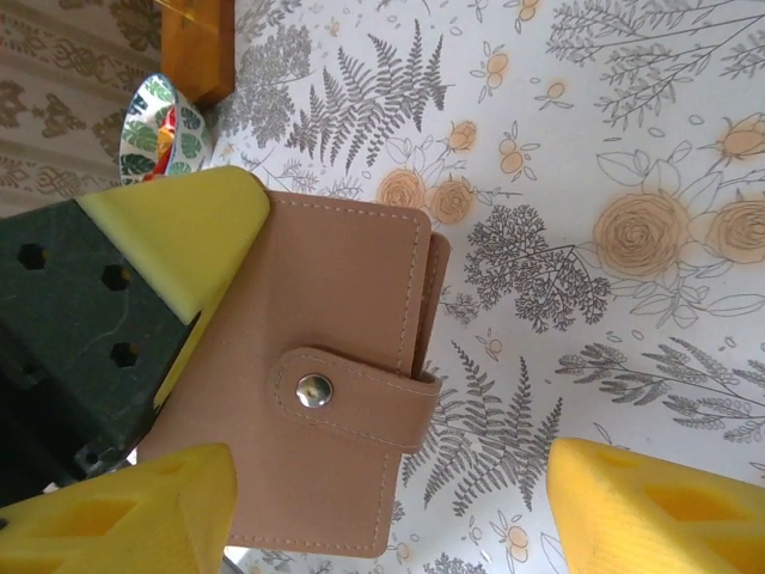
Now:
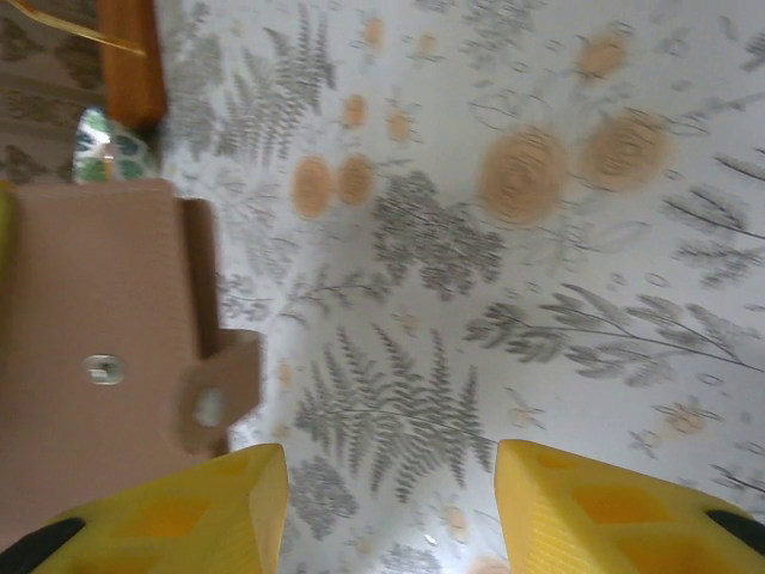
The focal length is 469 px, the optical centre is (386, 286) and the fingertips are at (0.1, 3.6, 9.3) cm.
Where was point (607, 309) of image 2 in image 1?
[714, 367]
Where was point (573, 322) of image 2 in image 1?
[675, 373]
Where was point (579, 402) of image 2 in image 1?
[670, 447]
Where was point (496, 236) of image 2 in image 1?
[605, 282]
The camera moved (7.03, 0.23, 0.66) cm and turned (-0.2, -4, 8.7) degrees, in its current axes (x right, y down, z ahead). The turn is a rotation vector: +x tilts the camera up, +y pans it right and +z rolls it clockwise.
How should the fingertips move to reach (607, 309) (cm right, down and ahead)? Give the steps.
Same point in image 1: (714, 367)
Lens distortion: small
Without the rotation = (714, 367) rotated by (0.2, 4, -8.7) degrees = (774, 314)
Shift in x = 774 − 607 = 167 px
Pixels from centre = 774 − 386 = 388 px
Depth = (focal length × move right − pixels from centre × move ahead) ÷ shift = (469 × 7.03 − 388 × 0.66) ÷ 167 = (3297.07 − 256.08) ÷ 167 = 3040.99 ÷ 167 = 18.2 cm
Right of the camera = (x − centre x) × depth ÷ focal length = (607 − 386) × 18.2 ÷ 469 = 8.6 cm
Down from the camera = (y − centre y) × depth ÷ focal length = (309 − 286) × 18.2 ÷ 469 = 0.9 cm
Offset = (right, down, depth) − fingertips = (8.6, 0.9, 18.2) − (0.1, 3.6, 9.3) = (8.5, -2.7, 8.9) cm
Is that point where the fingertips would close? no
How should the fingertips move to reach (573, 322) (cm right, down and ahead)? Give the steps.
Same point in image 1: (675, 373)
Lens distortion: small
Without the rotation = (675, 373) rotated by (0.2, 4, -8.7) degrees = (732, 326)
Shift in x = 732 − 573 = 159 px
Pixels from centre = 732 − 386 = 346 px
Depth = (focal length × move right − pixels from centre × move ahead) ÷ shift = (469 × 7.03 − 346 × 0.66) ÷ 159 = (3297.07 − 228.36) ÷ 159 = 3068.71 ÷ 159 = 19.3 cm
Right of the camera = (x − centre x) × depth ÷ focal length = (573 − 386) × 19.3 ÷ 469 = 7.7 cm
Down from the camera = (y − centre y) × depth ÷ focal length = (322 − 286) × 19.3 ÷ 469 = 1.5 cm
Offset = (right, down, depth) − fingertips = (7.7, 1.5, 19.3) − (0.1, 3.6, 9.3) = (7.6, -2.1, 10.0) cm
Is that point where the fingertips would close? no
